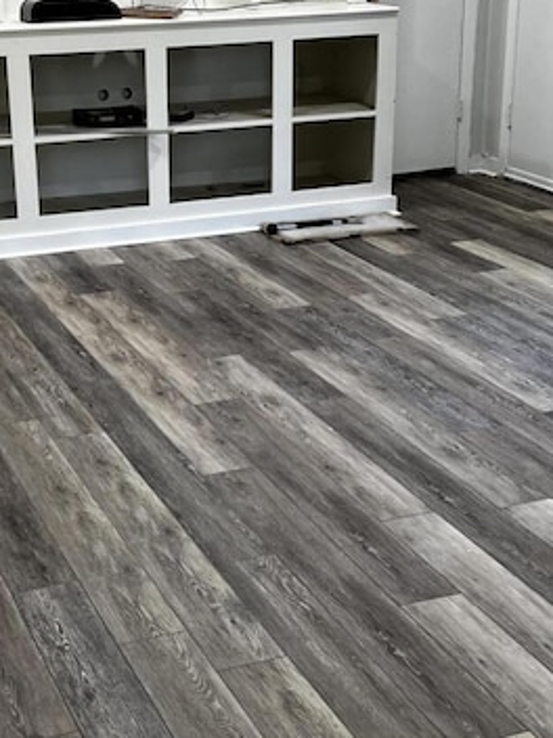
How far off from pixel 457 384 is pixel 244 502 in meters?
1.03

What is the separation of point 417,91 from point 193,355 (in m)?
2.81

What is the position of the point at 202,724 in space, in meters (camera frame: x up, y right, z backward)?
(-0.64, -0.14, -2.36)

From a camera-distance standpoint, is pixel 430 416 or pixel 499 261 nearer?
pixel 430 416

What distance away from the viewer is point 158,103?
5250 mm

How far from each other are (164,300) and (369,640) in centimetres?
227

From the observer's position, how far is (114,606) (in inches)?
107

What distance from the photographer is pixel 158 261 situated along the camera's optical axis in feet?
16.9

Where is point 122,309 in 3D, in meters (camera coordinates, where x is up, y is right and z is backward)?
(0.21, -0.55, -4.57)

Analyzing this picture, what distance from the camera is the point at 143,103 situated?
542 centimetres

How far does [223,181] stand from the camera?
19.1 feet

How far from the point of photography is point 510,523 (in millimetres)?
3105

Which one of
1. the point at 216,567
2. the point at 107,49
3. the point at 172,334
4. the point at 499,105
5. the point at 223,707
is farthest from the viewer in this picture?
the point at 499,105

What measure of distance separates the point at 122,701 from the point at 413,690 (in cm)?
55

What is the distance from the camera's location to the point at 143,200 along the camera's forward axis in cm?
559

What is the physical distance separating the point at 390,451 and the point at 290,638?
0.94 m

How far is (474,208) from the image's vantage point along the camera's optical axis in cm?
599

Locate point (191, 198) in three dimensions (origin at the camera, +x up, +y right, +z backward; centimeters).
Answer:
(76, -38, -564)

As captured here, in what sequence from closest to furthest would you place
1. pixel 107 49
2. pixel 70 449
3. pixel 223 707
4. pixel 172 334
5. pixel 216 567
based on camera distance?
pixel 223 707
pixel 216 567
pixel 70 449
pixel 172 334
pixel 107 49

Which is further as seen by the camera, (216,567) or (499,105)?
(499,105)

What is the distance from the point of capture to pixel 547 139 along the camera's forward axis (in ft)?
20.4

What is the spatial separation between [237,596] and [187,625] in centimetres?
16

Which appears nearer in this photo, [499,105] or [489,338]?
[489,338]
